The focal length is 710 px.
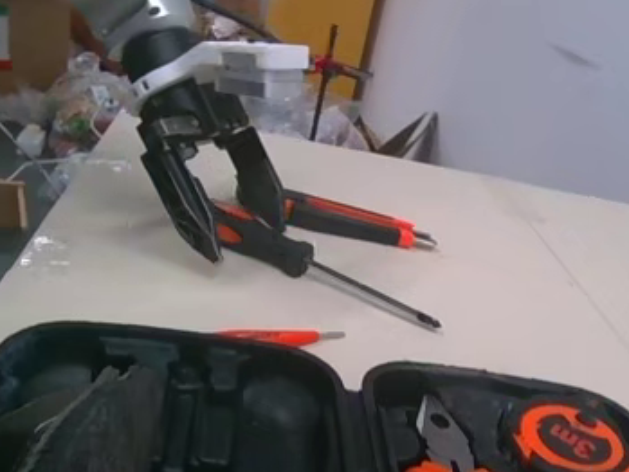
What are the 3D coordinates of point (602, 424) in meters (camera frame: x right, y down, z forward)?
(0.131, 0.086, 0.310)

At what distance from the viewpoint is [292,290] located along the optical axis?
1.424ft

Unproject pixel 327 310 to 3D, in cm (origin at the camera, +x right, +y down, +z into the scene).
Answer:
(0.7, 4.5, 42.3)

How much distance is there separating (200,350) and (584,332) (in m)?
0.275

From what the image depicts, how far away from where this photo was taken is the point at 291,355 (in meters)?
0.331

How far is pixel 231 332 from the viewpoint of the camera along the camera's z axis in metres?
0.379

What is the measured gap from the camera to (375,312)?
1.420 feet

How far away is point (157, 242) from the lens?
1.500ft

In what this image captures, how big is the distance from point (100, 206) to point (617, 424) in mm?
347

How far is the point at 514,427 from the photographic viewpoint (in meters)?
0.305

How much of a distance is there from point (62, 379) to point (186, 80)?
204 mm

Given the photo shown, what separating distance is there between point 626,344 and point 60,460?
1.517 feet

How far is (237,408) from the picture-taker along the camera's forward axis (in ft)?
0.977

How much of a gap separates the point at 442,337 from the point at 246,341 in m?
0.141

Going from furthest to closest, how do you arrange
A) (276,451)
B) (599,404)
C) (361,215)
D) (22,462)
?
1. (361,215)
2. (599,404)
3. (276,451)
4. (22,462)

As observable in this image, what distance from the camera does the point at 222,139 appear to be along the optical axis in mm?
471

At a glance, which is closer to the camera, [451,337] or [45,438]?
[45,438]

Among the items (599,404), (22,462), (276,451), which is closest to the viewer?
(22,462)

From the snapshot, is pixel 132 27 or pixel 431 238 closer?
pixel 132 27

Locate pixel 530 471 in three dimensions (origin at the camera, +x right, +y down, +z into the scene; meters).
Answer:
(0.090, 0.098, 0.282)

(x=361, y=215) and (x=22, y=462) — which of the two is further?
(x=361, y=215)

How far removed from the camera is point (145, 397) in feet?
0.310

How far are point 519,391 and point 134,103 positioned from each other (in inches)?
11.11
